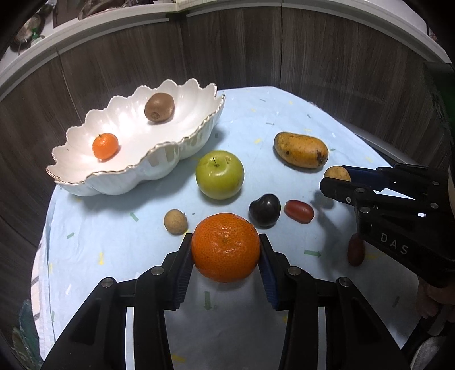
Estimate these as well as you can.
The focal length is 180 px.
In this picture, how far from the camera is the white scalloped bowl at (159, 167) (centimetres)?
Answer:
15.7 cm.
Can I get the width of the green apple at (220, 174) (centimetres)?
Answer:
4.6 cm.
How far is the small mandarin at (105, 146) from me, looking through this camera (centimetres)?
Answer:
21.5 cm.
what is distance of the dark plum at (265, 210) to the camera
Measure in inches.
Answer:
5.8 in.
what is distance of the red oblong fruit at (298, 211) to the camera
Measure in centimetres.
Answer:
15.4 cm.
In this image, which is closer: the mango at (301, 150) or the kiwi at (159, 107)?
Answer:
The mango.
